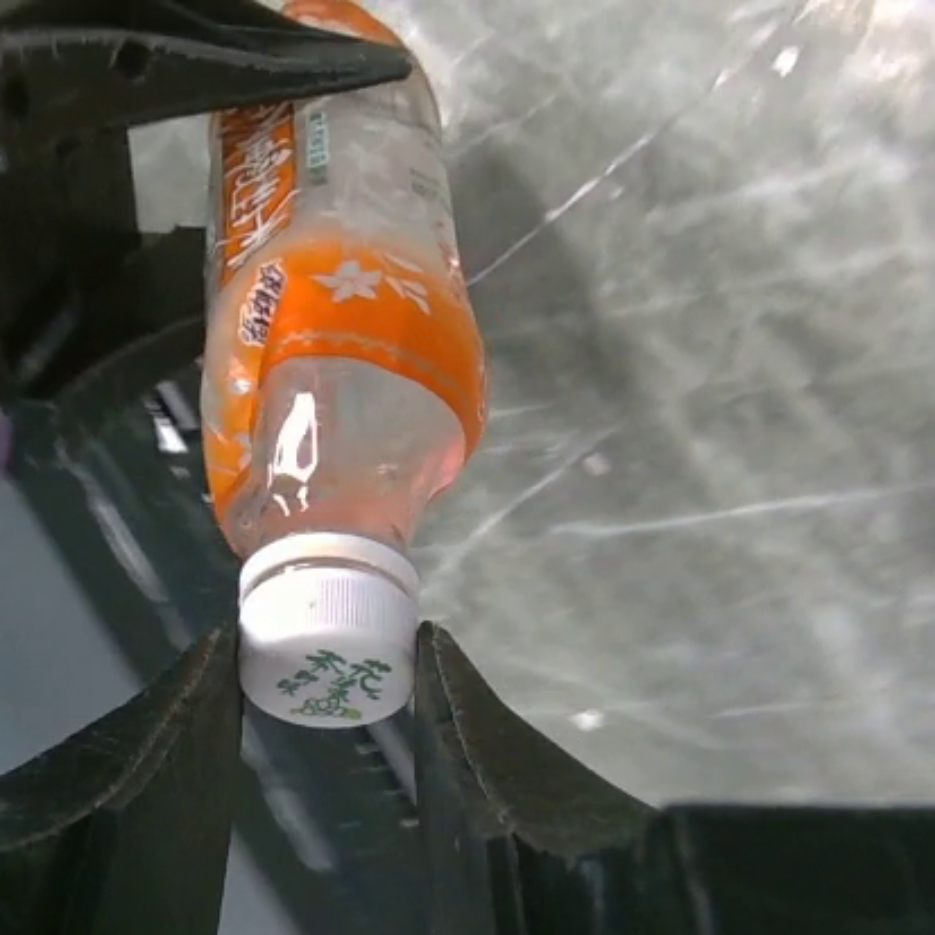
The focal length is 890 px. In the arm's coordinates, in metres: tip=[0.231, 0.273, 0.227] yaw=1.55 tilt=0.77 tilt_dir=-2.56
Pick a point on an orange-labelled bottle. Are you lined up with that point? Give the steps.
Orange-labelled bottle: pixel (345, 395)
Spot straight below the gripper: (634, 455)
Gap right in the picture ≈ -0.007 m
Gap up in the picture ≈ 0.040 m
Picture right, in the arm's axes = (cos(yaw), sin(yaw)) = (cos(1.55), sin(1.55)) = (0.021, 1.000)
Picture up, in the arm's axes = (-sin(yaw), cos(yaw)) = (-1.000, 0.021)
Move = gap right × picture right + gap up × picture up = -0.007 × (0.021, 1.000) + 0.040 × (-1.000, 0.021) = (-0.040, -0.006) m
Goal = tip + move = (0.231, 0.273) + (-0.040, -0.006) = (0.191, 0.267) m
Length of the move = √((-0.040)² + (-0.006)²) = 0.040 m
Lined up (within 0.02 m)? 0.040 ≥ 0.02, so no
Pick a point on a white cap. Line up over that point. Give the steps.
White cap: pixel (329, 598)
Spot straight below the gripper: (634, 455)
Gap right in the picture ≈ 0.007 m, after correcting for the viewing angle (in raw pixels, the point is left of the landing spot)
Gap up in the picture ≈ 0.012 m, after correcting for the viewing angle (in raw pixels, the point is below the landing spot)
Picture right, in the arm's axes = (cos(yaw), sin(yaw)) = (cos(1.55), sin(1.55)) = (0.021, 1.000)
Picture up, in the arm's axes = (-sin(yaw), cos(yaw)) = (-1.000, 0.021)
Move = gap right × picture right + gap up × picture up = 0.007 × (0.021, 1.000) + 0.012 × (-1.000, 0.021) = (-0.012, 0.007) m
Goal = tip + move = (0.231, 0.273) + (-0.012, 0.007) = (0.219, 0.280) m
Length of the move = √((-0.012)² + 0.007²) = 0.014 m
Lined up before moving (within 0.02 m)? 0.014 < 0.02, so yes
